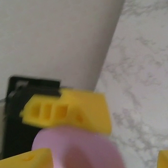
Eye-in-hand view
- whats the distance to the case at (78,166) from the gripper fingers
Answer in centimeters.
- 1.6 cm.
